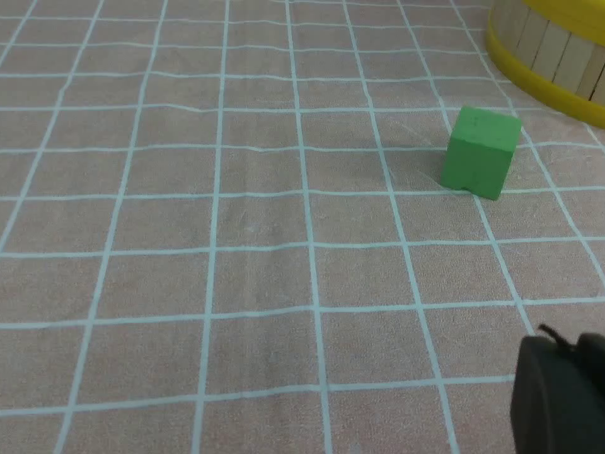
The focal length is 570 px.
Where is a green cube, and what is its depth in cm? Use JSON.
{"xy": [483, 140], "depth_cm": 27.7}
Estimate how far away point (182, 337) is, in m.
0.221
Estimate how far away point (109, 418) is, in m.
0.197
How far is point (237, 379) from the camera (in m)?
0.211
